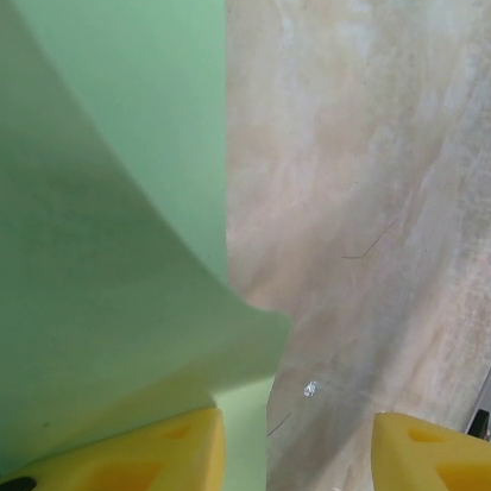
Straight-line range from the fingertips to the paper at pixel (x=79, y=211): 5.9 centimetres.
